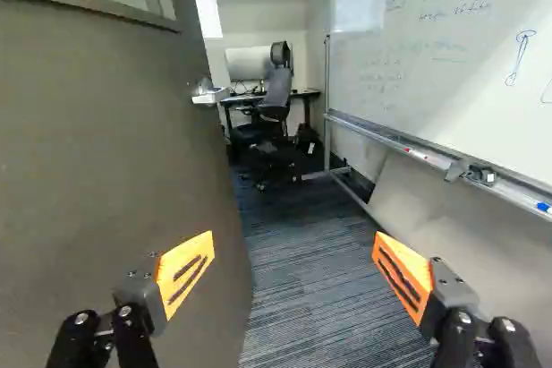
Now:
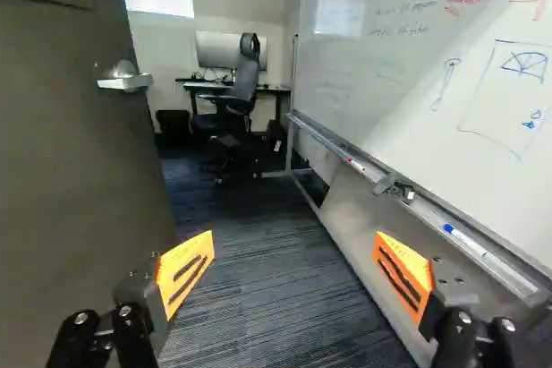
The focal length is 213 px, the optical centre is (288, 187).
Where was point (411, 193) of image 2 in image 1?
[490, 176]
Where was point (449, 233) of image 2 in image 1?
[545, 212]
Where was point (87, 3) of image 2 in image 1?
[178, 26]
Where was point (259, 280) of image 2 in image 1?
[320, 280]
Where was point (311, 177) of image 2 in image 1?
[351, 175]
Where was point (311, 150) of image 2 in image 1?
[349, 148]
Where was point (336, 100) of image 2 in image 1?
[382, 92]
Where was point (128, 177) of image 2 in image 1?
[212, 184]
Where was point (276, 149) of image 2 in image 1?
[309, 152]
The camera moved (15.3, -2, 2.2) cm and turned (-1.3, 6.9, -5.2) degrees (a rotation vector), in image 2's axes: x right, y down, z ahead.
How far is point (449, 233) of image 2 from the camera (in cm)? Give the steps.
Same point in image 1: (545, 212)
Lens distortion: too large to triangulate
Depth by eye ~ 62.5 cm
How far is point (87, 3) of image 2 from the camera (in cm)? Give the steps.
Same point in image 1: (178, 26)
Lens distortion: too large to triangulate
Depth by eye ~ 44.1 cm
